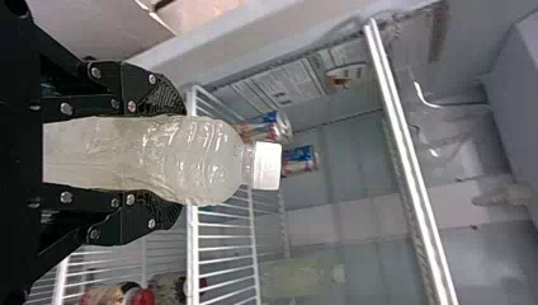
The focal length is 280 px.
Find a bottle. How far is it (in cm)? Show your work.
Position in the image: (177, 155)
Opposite edges: (159, 195), (164, 116)
Size in the image = √((164 − 159)² + (195 − 116)²) = 79 px
True size ≈ 4.3 cm
Depth = focal length × true size ÷ size in the image = 280 × 4.3 ÷ 79 = 15.2 cm
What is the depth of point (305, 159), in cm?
51.4
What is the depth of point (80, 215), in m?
0.12
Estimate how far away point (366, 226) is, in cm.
59.2
